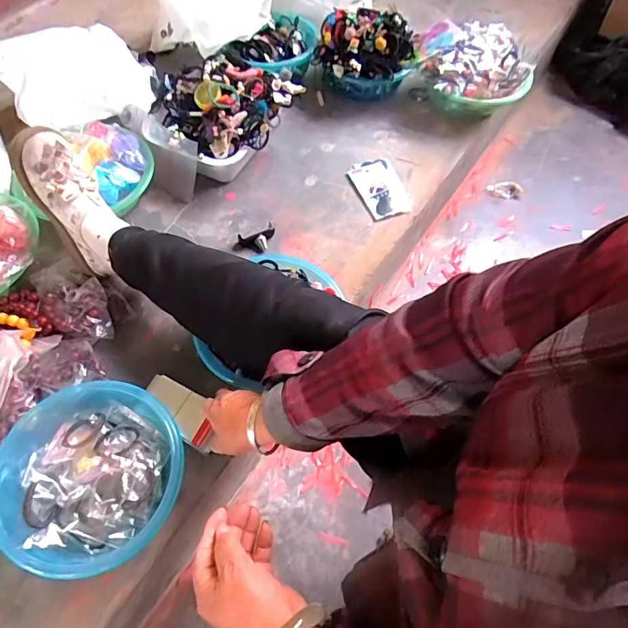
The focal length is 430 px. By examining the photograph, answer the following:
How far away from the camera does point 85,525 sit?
49.1 centimetres

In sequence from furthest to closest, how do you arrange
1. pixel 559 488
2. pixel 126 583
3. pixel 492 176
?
1. pixel 492 176
2. pixel 126 583
3. pixel 559 488

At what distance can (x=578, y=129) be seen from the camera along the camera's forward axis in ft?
4.347

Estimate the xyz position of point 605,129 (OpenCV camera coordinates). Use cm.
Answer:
(84.8, -53.9, 133.5)

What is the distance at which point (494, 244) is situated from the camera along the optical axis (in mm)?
1053

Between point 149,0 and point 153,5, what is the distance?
5.0cm

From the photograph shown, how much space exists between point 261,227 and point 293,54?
474 millimetres

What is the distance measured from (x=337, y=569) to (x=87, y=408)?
47.3 cm

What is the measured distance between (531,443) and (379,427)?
17.4 centimetres

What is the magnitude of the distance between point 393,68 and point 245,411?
79.5 cm

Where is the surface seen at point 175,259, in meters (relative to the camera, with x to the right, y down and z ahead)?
(-0.183, -0.072, 0.561)

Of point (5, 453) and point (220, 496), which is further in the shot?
point (220, 496)

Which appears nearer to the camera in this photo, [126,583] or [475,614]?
[475,614]

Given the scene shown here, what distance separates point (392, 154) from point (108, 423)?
74.5 centimetres

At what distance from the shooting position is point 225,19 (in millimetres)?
1014

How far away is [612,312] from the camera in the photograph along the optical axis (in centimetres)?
20.8

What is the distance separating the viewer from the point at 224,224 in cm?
80.7

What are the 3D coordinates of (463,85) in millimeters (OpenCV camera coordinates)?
(307, -471, 928)

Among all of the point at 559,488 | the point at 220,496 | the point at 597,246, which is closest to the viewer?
the point at 559,488

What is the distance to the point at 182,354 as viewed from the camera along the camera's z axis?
672mm

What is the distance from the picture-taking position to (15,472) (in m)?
0.519

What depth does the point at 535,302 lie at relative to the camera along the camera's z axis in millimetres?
266

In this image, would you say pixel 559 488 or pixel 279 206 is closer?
pixel 559 488
